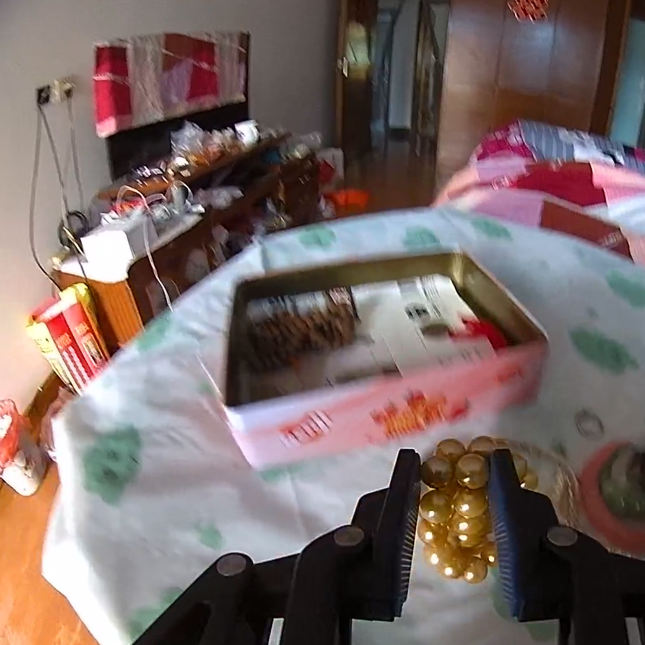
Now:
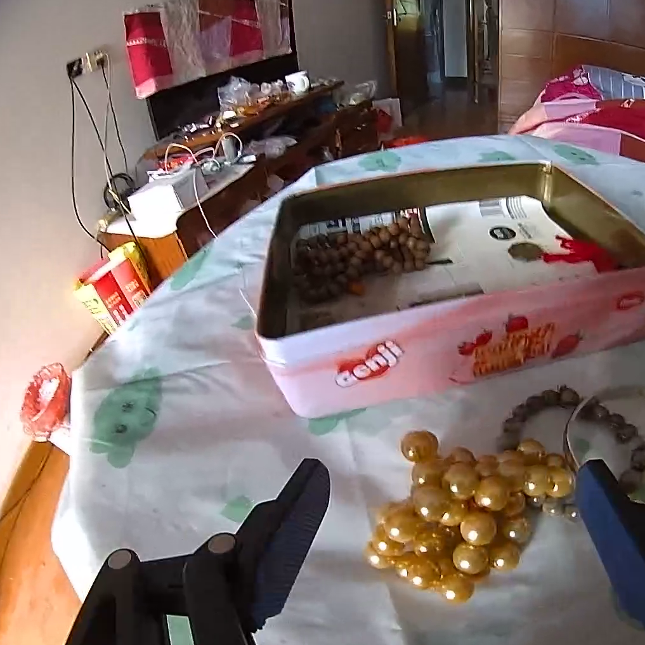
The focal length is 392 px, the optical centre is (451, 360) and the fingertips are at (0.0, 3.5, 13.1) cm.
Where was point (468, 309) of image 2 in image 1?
[376, 389]
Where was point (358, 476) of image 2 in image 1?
[299, 512]
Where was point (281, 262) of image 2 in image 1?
[235, 340]
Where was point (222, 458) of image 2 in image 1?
[195, 499]
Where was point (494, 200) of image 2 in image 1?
[412, 279]
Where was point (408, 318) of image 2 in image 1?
[334, 394]
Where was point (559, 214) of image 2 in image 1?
[467, 292]
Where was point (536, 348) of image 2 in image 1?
[433, 415]
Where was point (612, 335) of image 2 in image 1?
[496, 403]
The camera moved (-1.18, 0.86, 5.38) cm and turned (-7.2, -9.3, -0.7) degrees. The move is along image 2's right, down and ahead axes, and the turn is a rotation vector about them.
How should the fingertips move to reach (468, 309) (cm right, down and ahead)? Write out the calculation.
Match in image 1: (376, 389)
Lens distortion: small
With the camera's turn undone = (376, 389) rotated by (7.2, 9.3, 0.7) degrees = (441, 339)
Shift in y = 339 - 309 = 30 px
Pixels from centre = 339 - 360 = -21 px
Depth = (focal length × move down - pixels from centre × move ahead) / shift = (392 × 0.86 - (-21) × 5.38) / 30 = (337.12 - (-112.98)) / 30 = 450.1 / 30 = 15.0 cm
Right of the camera = (x - centre x) × depth / focal length = (468 - 451) × 15.0 / 392 = 0.7 cm
Down from the camera = (y - centre y) × depth / focal length = (309 - 360) × 15.0 / 392 = -2.0 cm
Offset = (right, down, depth) - fingertips = (0.7, -2.0, 15.0) - (0.0, 3.5, 13.1) = (0.7, -5.5, 1.9) cm
Between the fingers? no
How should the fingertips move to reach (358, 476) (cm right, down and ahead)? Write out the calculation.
Match in image 1: (299, 512)
Lens distortion: too large to triangulate
Depth ≈ 14.6 cm
Right of the camera ≈ -3.7 cm
Down from the camera ≈ 4.6 cm
Offset = (right, down, depth) - fingertips = (-3.7, 4.6, 14.6) - (0.0, 3.5, 13.1) = (-3.7, 1.1, 1.5) cm
Between the fingers? maybe
